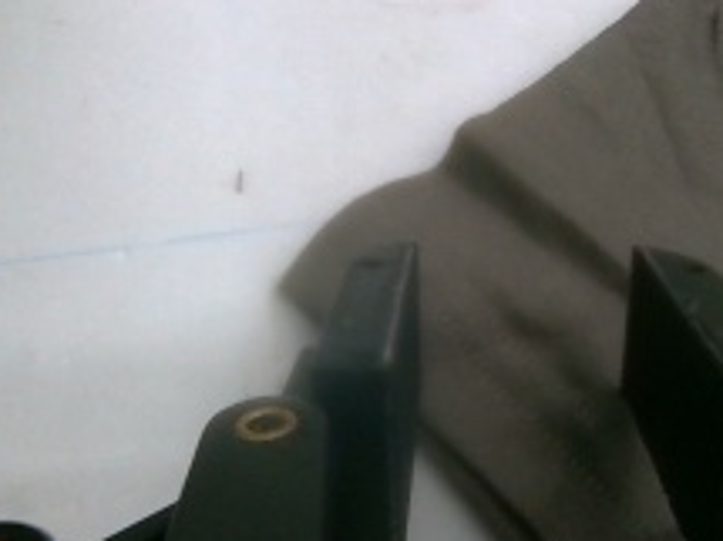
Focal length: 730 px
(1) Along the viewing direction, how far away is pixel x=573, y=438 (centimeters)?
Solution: It's roughly 10.2 centimeters from the lens.
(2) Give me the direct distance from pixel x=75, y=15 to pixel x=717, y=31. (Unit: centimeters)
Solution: approx 14.2 centimeters
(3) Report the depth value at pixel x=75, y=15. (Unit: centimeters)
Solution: Maybe 17.1 centimeters.
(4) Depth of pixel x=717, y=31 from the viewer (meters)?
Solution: Roughly 0.152 meters from the viewpoint.
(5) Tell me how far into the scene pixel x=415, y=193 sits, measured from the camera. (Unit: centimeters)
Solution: The depth is 13.4 centimeters.
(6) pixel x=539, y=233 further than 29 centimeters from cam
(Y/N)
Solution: N
